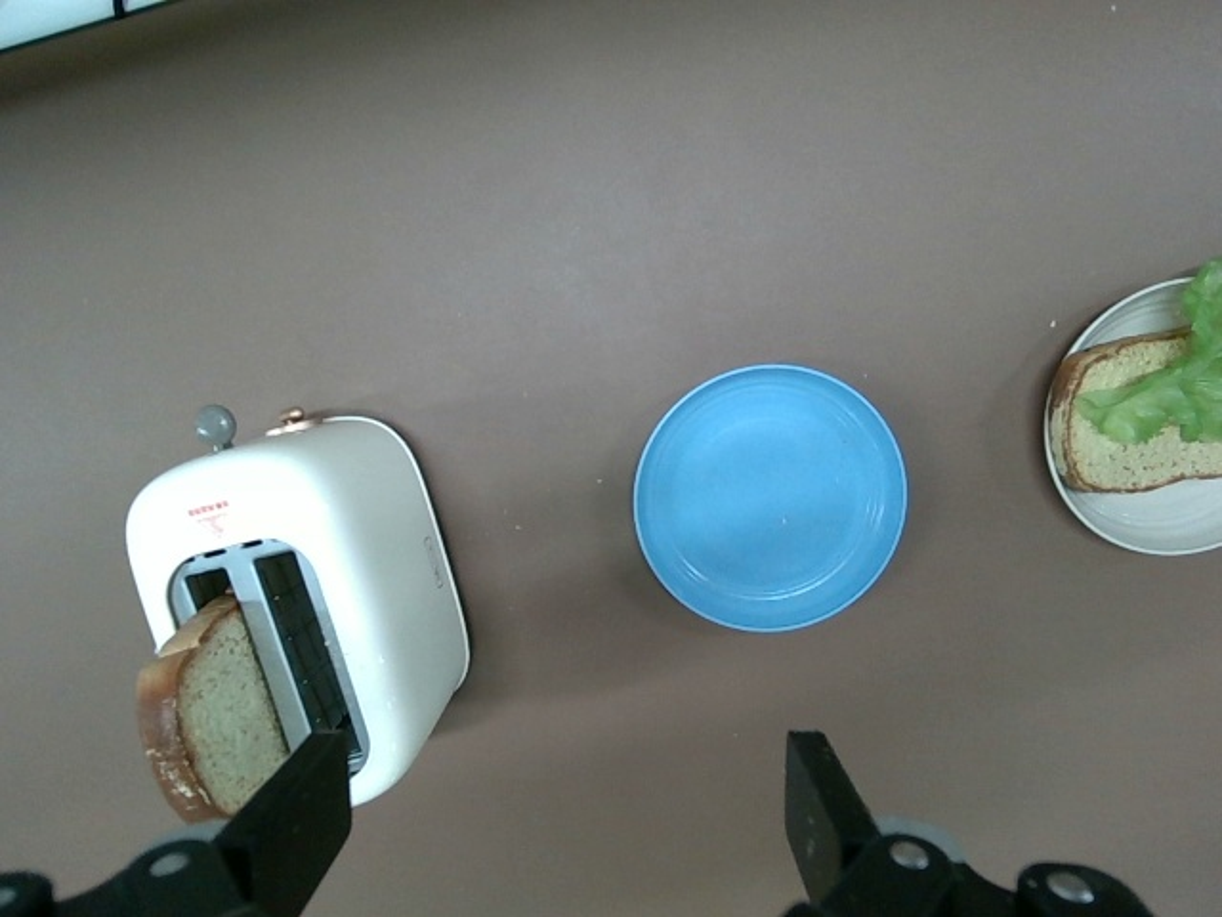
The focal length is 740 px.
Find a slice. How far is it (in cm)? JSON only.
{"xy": [210, 725], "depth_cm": 37.6}
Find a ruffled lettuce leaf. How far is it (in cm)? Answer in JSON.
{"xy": [1180, 392], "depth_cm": 50.2}
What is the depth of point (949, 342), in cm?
54.2
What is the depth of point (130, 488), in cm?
57.4
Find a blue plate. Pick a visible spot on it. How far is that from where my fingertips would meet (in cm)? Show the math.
Where the fingertips would meet: at (570, 746), depth ~ 16.4 cm
Blue plate: at (770, 497), depth ~ 55.6 cm
Forward = object depth - fingertip depth = 55.6 - 16.4 = 39.2 cm
Right of the fingertips ~ 12.5 cm
Down from the fingertips ~ -3.9 cm
Distance = sqrt(forward**2 + right**2 + down**2) = sqrt(39.2**2 + 12.5**2 + (-3.9)**2) = 41.3 cm
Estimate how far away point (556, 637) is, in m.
0.58
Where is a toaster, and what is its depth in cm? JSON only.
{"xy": [308, 520], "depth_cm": 40.8}
